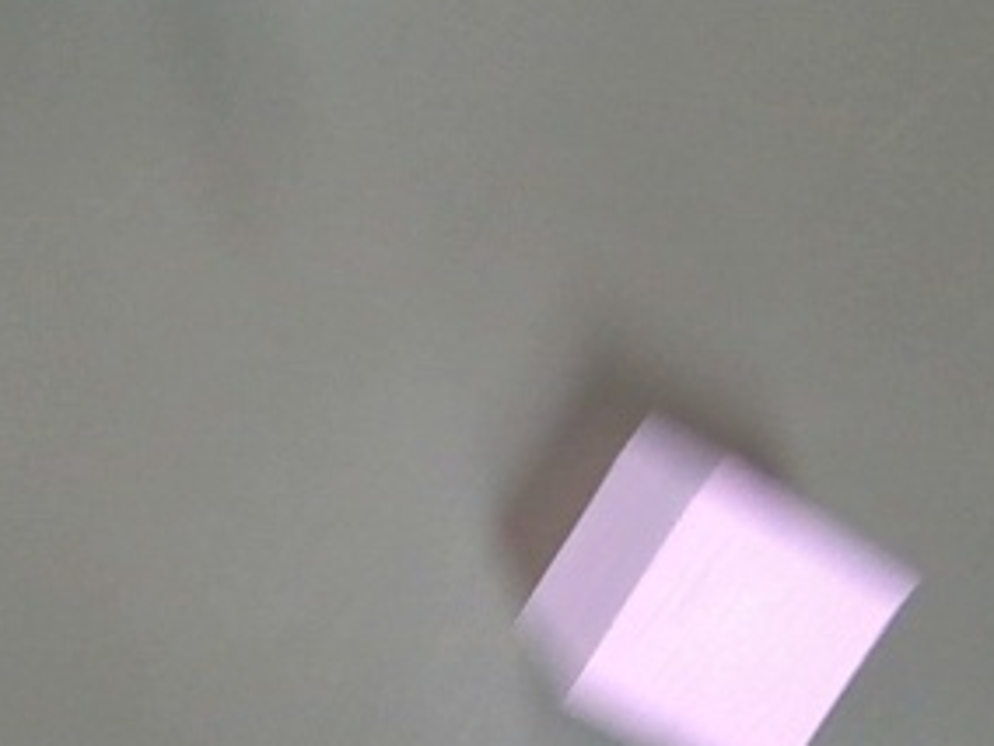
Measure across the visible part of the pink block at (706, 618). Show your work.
Physical span ≈ 8.0 cm
Edge pixels: (574, 531), (834, 702)
Apparent span = √((834 − 574)² + (702 − 531)²) = 311 px
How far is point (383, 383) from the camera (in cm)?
36.7
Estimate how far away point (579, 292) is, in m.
0.366
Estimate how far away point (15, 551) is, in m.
0.367
